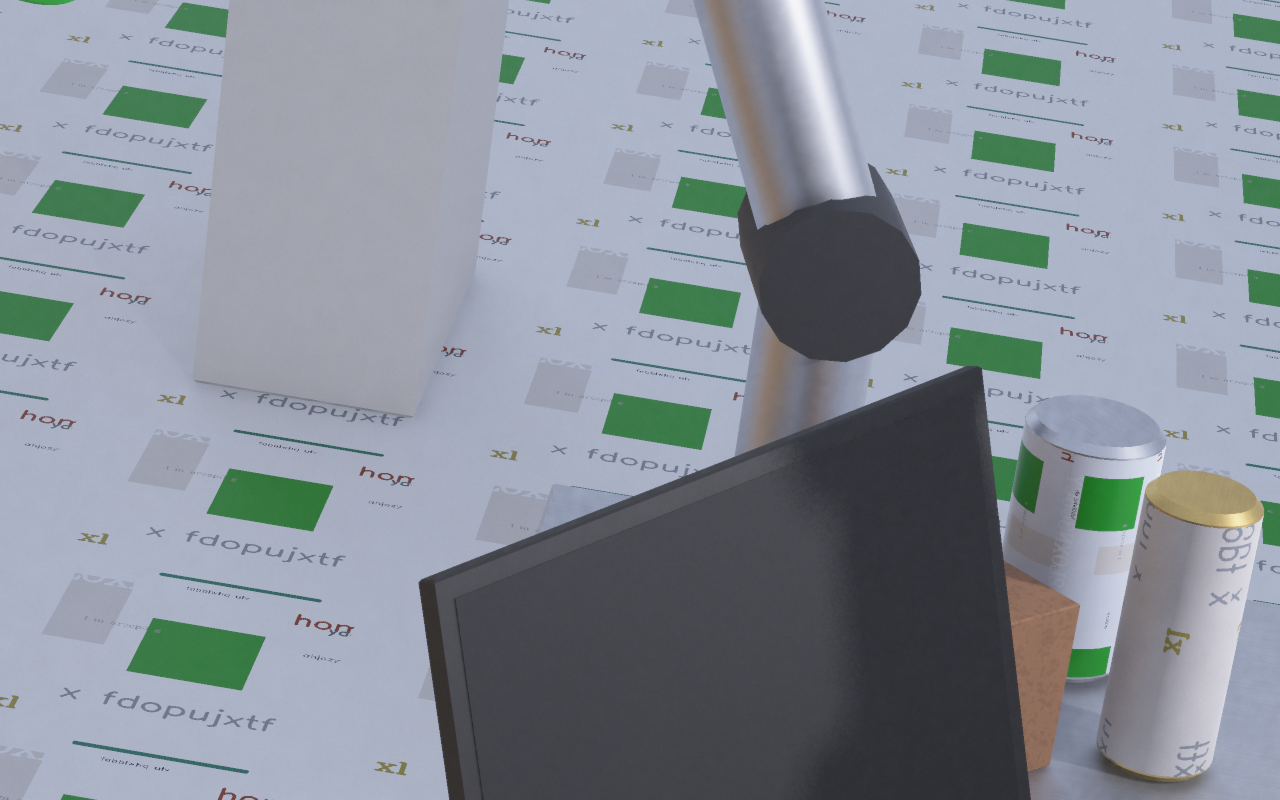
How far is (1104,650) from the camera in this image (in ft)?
6.466

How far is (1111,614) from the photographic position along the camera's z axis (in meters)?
1.963

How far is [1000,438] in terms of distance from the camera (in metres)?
4.431

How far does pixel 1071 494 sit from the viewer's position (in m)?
1.935

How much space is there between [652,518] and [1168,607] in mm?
349

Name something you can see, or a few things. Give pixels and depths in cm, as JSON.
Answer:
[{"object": "can", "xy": [1179, 625], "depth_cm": 186.1}]

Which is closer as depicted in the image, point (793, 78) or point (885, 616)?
point (885, 616)

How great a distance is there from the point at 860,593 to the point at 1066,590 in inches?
10.78

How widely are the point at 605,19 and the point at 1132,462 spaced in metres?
3.659

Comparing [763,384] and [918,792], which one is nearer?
[918,792]

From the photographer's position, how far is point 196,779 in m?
3.539

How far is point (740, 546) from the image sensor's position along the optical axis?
5.383 ft

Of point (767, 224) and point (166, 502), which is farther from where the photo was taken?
point (166, 502)

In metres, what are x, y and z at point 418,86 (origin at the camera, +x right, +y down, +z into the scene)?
(-0.217, -0.308, 4.138)

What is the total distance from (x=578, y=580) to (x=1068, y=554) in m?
0.438

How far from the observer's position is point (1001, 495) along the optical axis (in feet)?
14.093

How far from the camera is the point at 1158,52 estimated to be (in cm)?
572.3

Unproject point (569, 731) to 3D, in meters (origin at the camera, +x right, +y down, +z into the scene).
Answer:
(-0.026, 0.123, 1.566)
